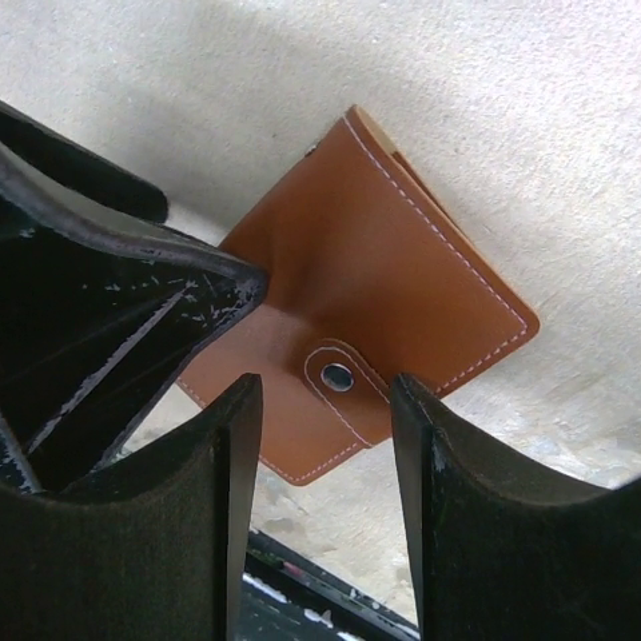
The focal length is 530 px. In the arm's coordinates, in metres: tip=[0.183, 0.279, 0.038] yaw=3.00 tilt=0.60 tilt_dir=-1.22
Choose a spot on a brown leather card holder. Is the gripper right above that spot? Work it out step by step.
Brown leather card holder: pixel (383, 293)
Where the gripper would land: (331, 375)
Gap right in the image ≈ 0.015 m
Gap up in the image ≈ 0.025 m
Image right, in the arm's axes = (cos(yaw), sin(yaw)) = (cos(3.00), sin(3.00)) = (-0.990, 0.141)
Image up, in the arm's axes = (-sin(yaw), cos(yaw)) = (-0.141, -0.990)
Move = gap right × image right + gap up × image up = 0.015 × (-0.990, 0.141) + 0.025 × (-0.141, -0.990) = (-0.018, -0.023) m
New position = tip + move = (0.183, 0.279) + (-0.018, -0.023) = (0.165, 0.256) m
Distance to move = √((-0.018)² + (-0.023)²) = 0.029 m
Lined up (within 0.02 m)? 0.029 ≥ 0.02, so no
